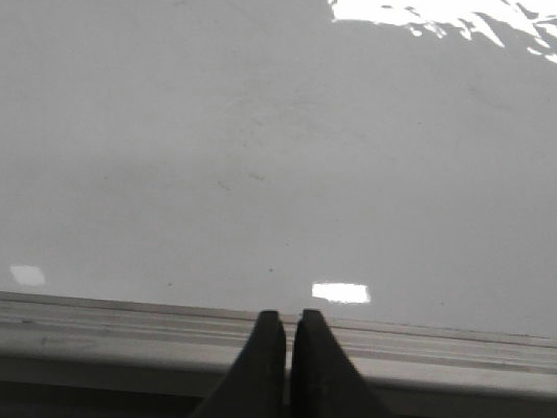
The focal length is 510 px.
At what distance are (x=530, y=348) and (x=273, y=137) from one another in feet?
0.373

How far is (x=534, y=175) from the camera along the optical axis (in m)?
0.179

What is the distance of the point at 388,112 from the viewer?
182 millimetres

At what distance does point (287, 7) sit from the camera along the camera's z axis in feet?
0.609

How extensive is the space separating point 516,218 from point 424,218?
0.104ft

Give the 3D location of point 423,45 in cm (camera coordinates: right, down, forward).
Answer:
(5.2, -5.9, 18.4)

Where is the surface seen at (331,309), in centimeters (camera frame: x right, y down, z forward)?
(1.8, 3.5, 17.8)

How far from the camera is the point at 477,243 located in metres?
0.178

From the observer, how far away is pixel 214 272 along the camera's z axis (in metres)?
0.179

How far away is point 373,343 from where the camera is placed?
177mm

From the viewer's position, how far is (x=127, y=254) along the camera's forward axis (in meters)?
0.180

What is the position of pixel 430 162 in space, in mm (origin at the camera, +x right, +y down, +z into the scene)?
(54, -16, 180)

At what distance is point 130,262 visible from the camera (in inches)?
7.07

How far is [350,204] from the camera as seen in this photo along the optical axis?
0.180 metres

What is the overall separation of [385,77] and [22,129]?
0.424 ft

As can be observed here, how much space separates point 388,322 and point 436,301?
0.018 m

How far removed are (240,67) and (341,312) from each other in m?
0.094

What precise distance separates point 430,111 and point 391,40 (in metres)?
0.029
